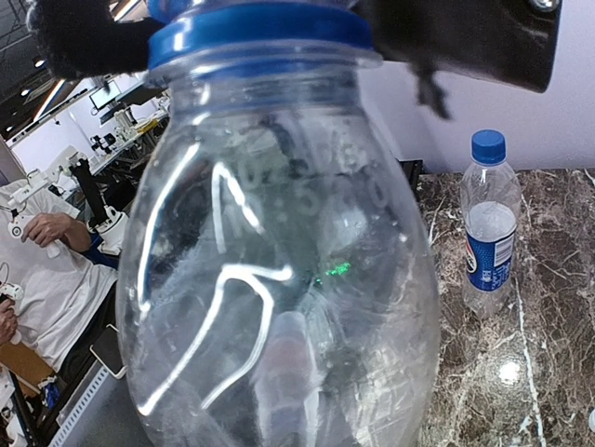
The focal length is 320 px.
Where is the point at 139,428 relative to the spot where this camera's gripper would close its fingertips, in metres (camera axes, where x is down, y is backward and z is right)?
(0.272, -0.304, -0.237)

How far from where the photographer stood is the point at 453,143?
578 millimetres

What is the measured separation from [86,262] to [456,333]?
1028 millimetres

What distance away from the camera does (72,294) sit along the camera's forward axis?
808mm

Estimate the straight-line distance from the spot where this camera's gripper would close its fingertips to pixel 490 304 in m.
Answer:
0.334

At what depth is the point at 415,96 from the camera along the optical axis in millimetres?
554

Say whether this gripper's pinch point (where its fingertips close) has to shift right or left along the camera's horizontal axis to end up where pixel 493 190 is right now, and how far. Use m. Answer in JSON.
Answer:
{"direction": "right", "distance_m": 0.175}

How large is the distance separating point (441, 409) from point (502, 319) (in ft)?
0.444

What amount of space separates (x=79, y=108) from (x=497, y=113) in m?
3.486

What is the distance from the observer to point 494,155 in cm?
21.5

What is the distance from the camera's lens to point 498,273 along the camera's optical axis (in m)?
0.278

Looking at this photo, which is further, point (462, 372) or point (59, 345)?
point (59, 345)

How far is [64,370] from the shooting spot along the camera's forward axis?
2.269ft

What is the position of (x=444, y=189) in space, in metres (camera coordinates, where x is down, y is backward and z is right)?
(-0.065, -0.547, 0.292)

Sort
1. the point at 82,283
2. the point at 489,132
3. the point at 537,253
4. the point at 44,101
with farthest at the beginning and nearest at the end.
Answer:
the point at 44,101 → the point at 82,283 → the point at 537,253 → the point at 489,132

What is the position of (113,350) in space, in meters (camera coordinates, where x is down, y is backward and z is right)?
(0.258, -0.554, -0.359)

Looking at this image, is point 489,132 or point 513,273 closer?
point 489,132

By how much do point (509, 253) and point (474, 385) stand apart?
0.149 metres

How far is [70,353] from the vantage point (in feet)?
2.343

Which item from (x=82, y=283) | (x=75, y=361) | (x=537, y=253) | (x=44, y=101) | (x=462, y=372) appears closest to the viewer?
(x=462, y=372)

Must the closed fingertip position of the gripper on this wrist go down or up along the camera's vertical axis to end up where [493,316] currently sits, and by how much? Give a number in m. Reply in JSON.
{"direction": "down", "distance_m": 0.062}

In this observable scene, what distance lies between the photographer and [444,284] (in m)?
0.401

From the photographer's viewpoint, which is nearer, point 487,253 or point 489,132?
point 489,132

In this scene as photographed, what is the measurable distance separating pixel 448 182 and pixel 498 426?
447mm

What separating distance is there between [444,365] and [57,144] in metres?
3.426

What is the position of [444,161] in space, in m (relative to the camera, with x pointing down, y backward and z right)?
(-0.134, -0.618, 0.334)

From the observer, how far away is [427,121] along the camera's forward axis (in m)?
0.579
